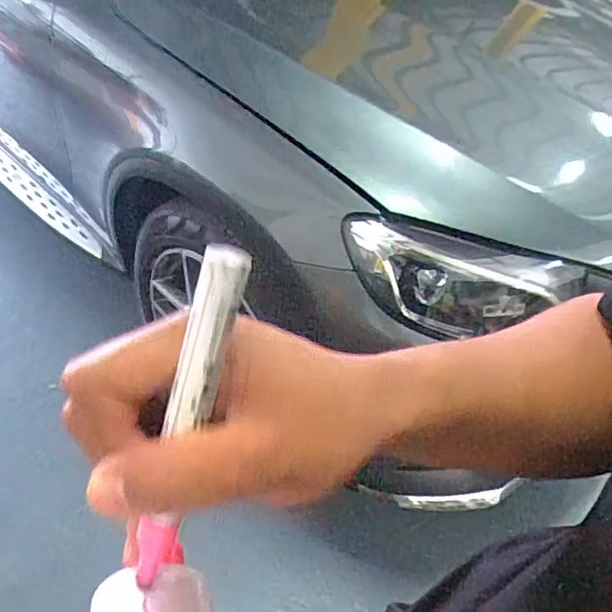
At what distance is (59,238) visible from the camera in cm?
194.9

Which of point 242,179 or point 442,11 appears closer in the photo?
point 242,179

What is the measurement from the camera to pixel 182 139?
1417 millimetres

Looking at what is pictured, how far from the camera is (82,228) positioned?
6.238 ft

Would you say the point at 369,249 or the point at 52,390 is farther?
the point at 52,390

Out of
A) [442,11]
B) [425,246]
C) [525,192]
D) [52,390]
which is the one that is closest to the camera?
[425,246]

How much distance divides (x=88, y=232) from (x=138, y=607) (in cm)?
181.1

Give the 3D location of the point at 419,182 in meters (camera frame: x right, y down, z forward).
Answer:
(0.211, -0.230, 1.092)

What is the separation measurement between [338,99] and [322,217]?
262mm

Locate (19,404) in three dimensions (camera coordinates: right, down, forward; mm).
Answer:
(-833, 287, 1698)

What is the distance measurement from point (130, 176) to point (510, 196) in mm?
826

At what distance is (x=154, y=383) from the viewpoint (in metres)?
0.201

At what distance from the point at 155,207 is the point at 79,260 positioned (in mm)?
687

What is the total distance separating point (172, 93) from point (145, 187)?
0.703ft

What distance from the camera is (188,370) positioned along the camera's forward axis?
0.644ft

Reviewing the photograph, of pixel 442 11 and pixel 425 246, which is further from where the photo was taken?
pixel 442 11

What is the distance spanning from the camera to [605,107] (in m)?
2.418

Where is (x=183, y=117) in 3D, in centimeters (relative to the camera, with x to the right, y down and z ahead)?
(-28.2, -43.2, 134.6)

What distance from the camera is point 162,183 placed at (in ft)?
4.166

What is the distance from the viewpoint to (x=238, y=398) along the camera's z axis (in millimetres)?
207

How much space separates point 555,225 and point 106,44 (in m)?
1.075

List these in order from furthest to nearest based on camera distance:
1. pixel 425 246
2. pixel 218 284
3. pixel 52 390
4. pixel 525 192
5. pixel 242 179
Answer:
pixel 52 390
pixel 242 179
pixel 525 192
pixel 425 246
pixel 218 284

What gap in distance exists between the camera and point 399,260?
1.039 m
